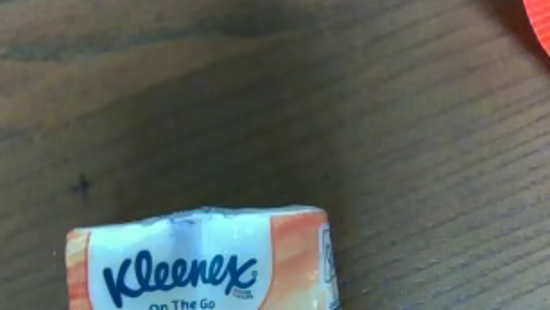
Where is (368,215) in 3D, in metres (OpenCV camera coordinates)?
(0.023, 0.015, 0.141)

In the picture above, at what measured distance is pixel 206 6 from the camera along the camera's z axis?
0.489ft

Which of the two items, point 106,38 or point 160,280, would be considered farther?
point 106,38

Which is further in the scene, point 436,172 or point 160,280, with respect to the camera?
point 436,172

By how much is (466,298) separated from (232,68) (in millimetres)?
81

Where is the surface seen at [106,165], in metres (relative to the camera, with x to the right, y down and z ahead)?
(-0.040, 0.003, 0.144)

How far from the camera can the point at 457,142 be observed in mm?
143

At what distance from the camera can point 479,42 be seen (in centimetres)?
14.6

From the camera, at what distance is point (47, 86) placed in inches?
5.81

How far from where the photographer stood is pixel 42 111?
147 mm

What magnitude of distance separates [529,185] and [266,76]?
0.234ft

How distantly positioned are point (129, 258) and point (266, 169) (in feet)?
0.14

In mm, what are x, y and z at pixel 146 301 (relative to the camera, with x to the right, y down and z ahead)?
(-23, 27, 108)

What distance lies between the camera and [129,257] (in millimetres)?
111

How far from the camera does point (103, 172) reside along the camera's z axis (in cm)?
14.4

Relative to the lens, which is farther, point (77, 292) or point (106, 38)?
point (106, 38)

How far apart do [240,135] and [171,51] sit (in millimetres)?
27

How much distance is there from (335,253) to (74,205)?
64 mm

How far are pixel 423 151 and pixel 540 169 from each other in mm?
30

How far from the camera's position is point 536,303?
0.449 feet

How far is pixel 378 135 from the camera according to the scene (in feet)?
0.47
